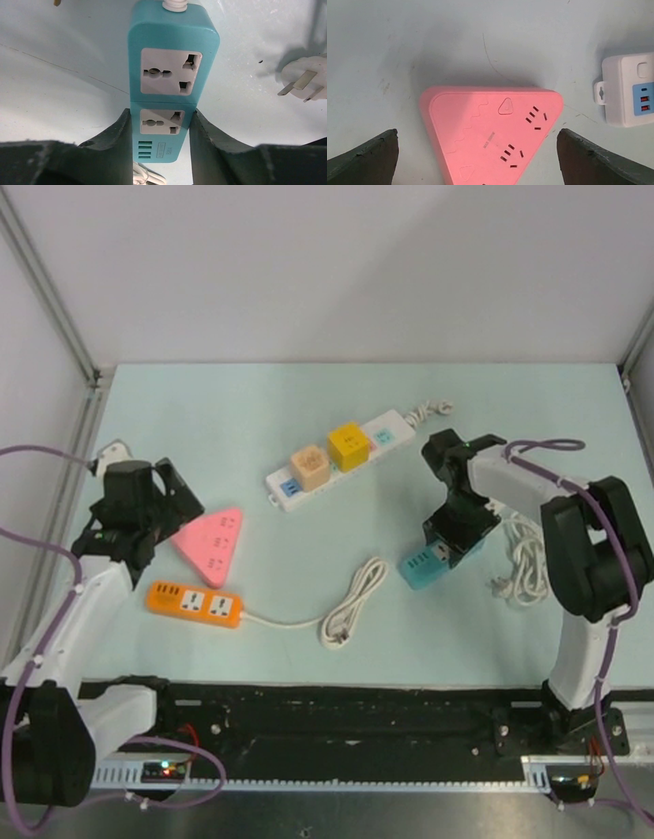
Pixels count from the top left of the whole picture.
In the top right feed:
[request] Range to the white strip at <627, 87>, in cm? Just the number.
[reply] 29.2
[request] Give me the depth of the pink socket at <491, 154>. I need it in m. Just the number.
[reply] 0.235
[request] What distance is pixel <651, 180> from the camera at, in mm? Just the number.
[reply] 79
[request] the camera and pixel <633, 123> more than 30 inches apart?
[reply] No.
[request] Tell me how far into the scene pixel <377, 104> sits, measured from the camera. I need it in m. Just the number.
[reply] 0.239
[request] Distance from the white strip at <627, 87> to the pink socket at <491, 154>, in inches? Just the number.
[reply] 6.5
